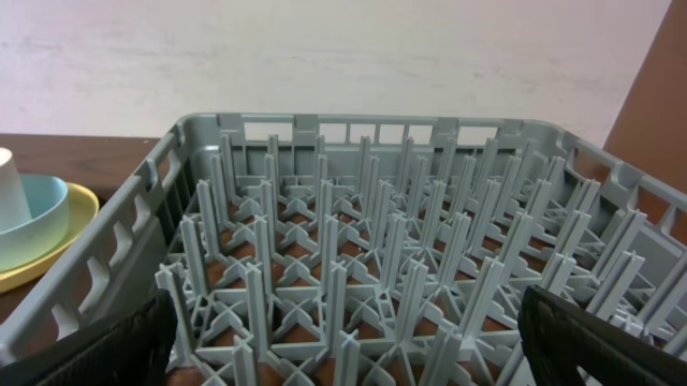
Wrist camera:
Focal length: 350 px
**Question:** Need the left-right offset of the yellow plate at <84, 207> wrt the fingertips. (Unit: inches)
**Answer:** 11.3 inches left.

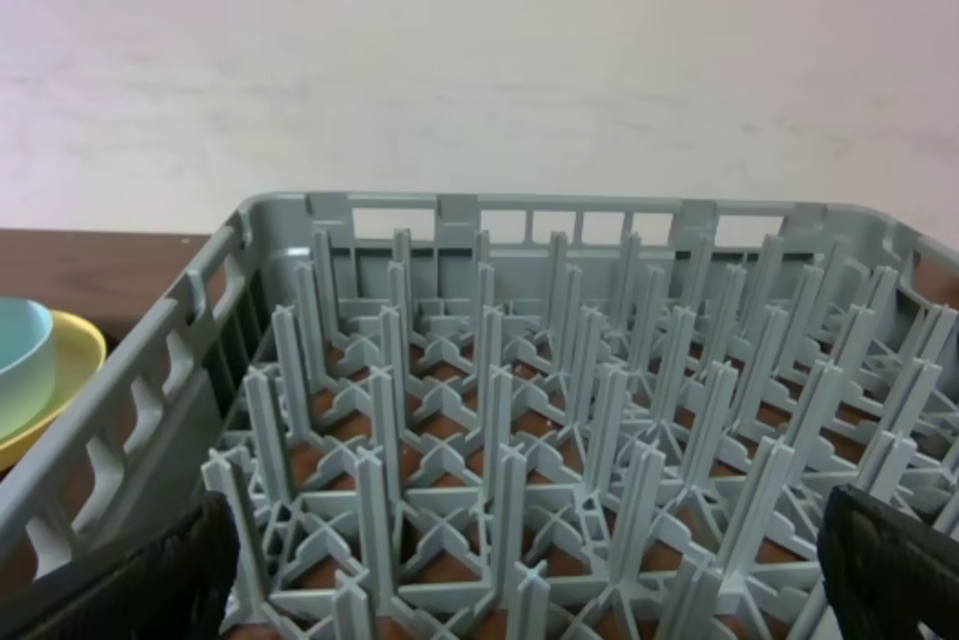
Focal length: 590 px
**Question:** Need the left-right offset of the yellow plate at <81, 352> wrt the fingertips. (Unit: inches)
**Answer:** 11.3 inches left.

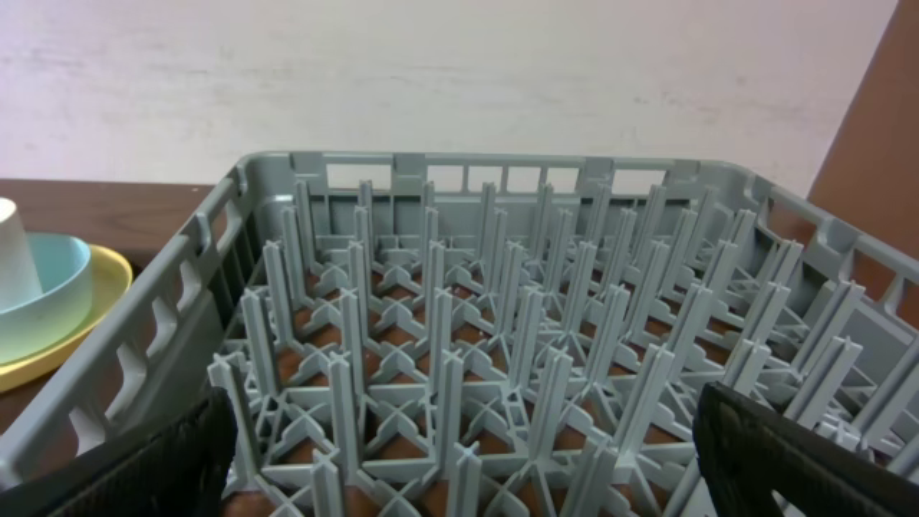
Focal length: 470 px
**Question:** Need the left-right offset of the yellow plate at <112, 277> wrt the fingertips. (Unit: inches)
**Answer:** 11.3 inches left.

